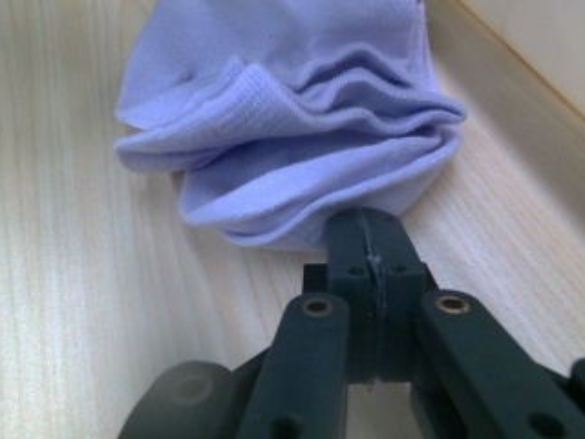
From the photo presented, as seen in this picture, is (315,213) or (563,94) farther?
(563,94)

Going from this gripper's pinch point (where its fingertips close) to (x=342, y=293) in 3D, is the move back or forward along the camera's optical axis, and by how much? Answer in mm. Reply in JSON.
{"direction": "back", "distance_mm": 40}

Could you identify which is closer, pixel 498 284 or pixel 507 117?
pixel 498 284

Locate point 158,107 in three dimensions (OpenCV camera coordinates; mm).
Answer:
(-35, -29, 106)

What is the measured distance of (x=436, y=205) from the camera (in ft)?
0.385

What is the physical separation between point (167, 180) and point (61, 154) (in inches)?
1.82

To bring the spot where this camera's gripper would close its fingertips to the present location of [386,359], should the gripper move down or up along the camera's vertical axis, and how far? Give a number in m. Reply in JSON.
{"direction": "down", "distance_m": 0.019}

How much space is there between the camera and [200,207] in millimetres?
101

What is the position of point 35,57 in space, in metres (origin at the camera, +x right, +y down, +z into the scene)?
(-0.114, -0.072, 0.186)

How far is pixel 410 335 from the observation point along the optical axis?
0.233 feet

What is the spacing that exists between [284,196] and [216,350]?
48 mm

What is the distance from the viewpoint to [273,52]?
0.117m

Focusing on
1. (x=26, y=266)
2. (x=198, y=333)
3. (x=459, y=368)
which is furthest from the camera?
(x=26, y=266)

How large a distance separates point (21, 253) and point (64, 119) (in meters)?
0.057

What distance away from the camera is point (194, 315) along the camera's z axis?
0.115 metres

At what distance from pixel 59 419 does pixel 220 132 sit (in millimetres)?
86

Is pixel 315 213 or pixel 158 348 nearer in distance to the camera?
pixel 315 213

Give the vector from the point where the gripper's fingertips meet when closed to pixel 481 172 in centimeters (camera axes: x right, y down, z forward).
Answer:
(4.1, -2.1, 0.8)

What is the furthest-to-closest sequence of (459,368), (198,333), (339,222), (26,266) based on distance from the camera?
(26,266), (198,333), (339,222), (459,368)

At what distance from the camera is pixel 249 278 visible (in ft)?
0.384

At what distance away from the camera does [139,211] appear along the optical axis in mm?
135

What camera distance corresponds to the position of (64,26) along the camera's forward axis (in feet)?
0.638

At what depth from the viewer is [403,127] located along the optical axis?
100 millimetres

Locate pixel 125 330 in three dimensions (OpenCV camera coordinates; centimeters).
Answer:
(-4.7, 3.1, 11.7)

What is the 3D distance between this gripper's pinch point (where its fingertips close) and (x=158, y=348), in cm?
6.2

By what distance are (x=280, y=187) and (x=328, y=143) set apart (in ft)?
0.069

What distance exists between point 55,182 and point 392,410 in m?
0.134
